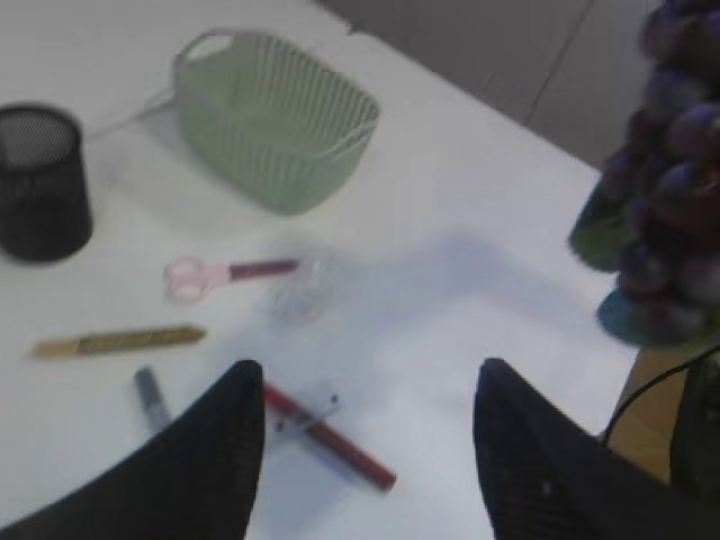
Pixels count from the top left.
closer to camera (the basket at (284, 126) vs the pink scissors)	pink scissors
breadth of the basket at (284, 126) (centimeters)	21.6
